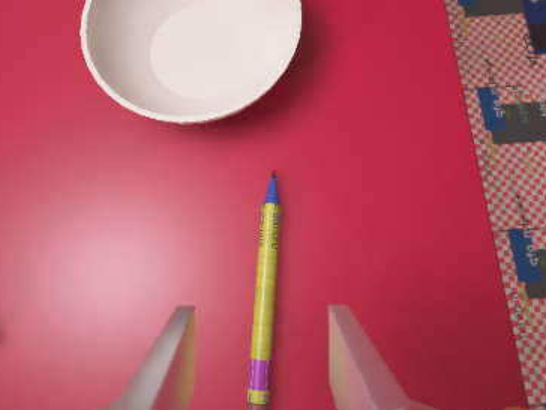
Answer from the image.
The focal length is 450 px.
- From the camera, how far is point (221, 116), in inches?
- Close to 9.1 inches.
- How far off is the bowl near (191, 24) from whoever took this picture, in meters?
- Looks like 0.279 meters.
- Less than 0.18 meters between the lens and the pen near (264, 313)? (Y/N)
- N
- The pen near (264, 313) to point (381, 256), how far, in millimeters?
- ~72 millimeters
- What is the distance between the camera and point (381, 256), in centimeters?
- Roughly 25.7 centimeters from the viewpoint.
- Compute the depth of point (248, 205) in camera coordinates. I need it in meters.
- Approximately 0.264 meters.
